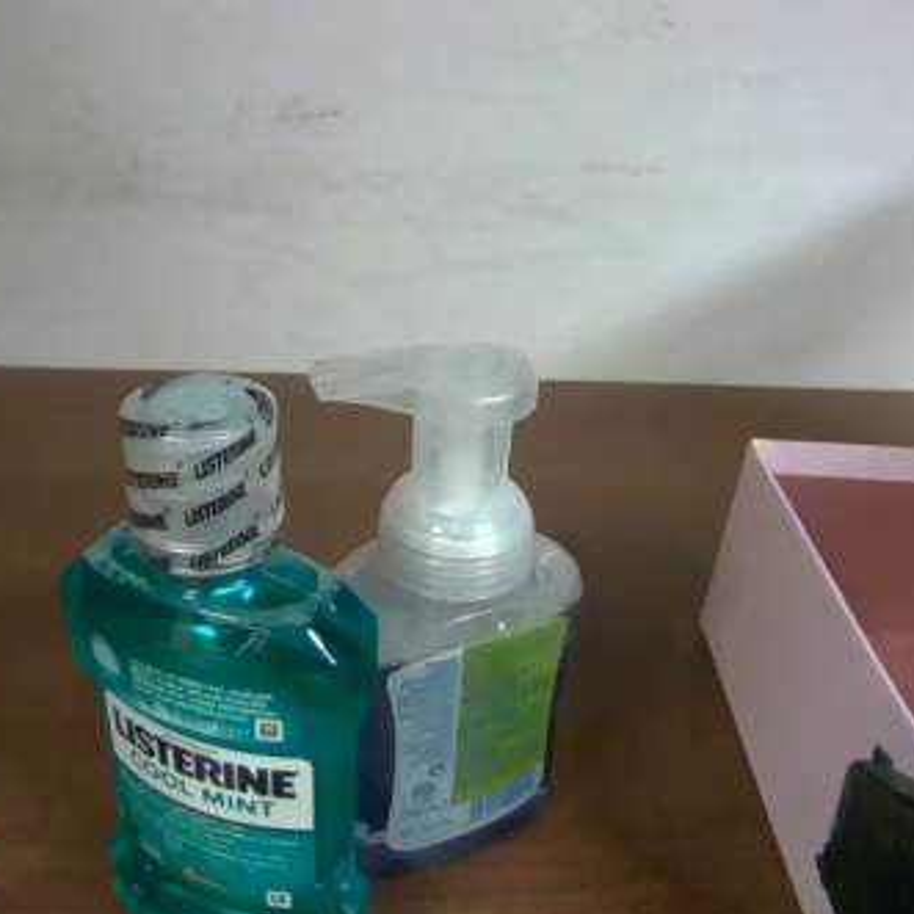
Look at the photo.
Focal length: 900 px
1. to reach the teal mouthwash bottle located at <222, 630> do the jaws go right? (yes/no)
no
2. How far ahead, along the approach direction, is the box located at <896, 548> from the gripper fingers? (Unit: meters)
0.25 m
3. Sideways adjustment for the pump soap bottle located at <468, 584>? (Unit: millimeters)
right by 17 mm
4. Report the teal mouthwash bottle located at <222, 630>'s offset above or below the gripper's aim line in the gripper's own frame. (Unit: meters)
down by 0.03 m
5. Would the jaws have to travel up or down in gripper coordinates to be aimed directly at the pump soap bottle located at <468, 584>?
down
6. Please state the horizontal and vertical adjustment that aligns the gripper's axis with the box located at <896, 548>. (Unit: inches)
right by 8 in, then down by 4 in
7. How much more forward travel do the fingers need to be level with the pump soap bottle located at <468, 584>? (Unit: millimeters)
127 mm
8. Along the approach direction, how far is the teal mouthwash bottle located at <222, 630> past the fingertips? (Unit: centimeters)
8 cm
